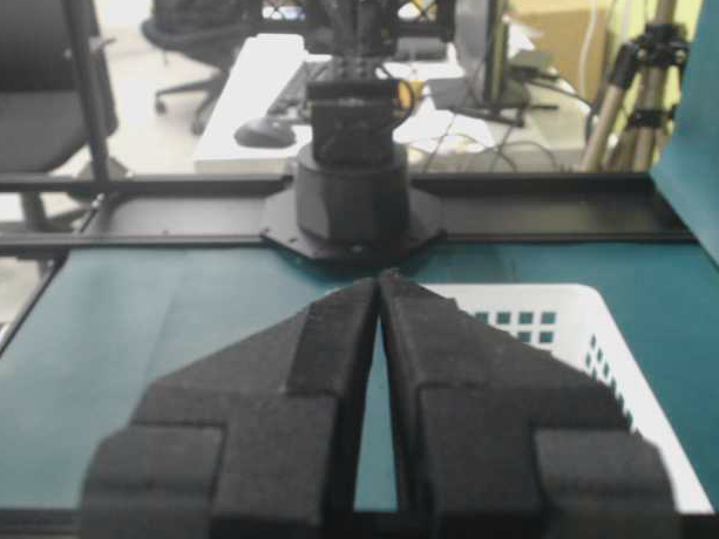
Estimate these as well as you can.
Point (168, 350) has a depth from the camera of 62.7 cm.
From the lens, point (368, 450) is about 52.6 cm away.
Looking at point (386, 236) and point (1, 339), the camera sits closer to point (1, 339).
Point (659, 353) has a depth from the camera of 63.5 cm.
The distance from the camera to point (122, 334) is 64.6 cm.
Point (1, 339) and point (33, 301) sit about 6.0 cm from each other.
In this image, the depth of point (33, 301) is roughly 68.6 cm.
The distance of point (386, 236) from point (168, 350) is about 24.4 cm.
